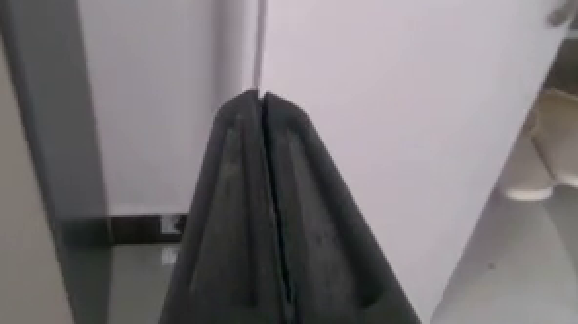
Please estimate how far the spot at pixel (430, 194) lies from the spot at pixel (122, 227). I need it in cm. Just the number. 54.3
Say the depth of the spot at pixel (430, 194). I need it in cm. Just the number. 61.5
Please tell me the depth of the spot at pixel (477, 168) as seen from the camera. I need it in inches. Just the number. 23.6
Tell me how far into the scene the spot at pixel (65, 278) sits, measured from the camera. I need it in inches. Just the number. 24.5
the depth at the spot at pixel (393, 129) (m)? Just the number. 0.538
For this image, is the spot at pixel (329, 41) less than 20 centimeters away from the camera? No
